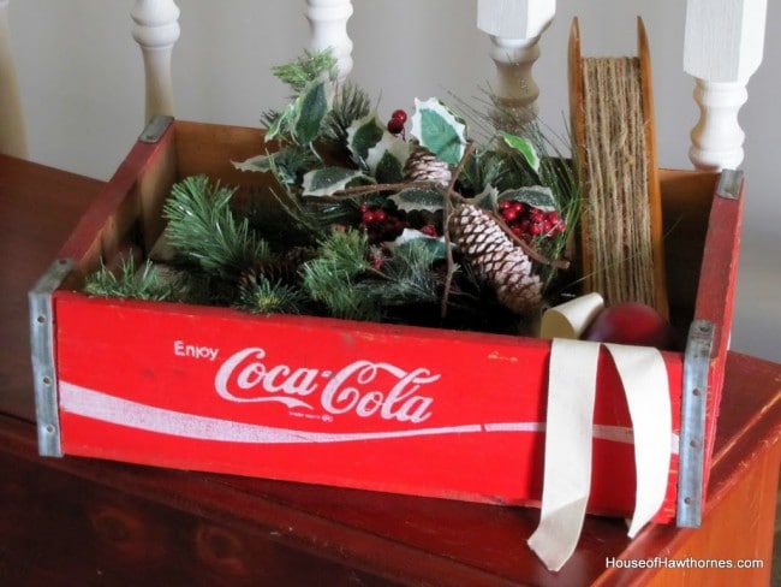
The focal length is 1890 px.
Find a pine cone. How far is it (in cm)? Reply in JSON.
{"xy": [496, 259], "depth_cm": 136.3}
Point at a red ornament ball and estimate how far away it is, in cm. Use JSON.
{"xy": [632, 326], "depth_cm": 130.1}
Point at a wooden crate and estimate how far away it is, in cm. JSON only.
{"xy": [344, 365], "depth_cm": 128.4}
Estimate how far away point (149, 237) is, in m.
1.478
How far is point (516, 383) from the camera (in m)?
1.262
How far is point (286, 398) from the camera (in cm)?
130.7
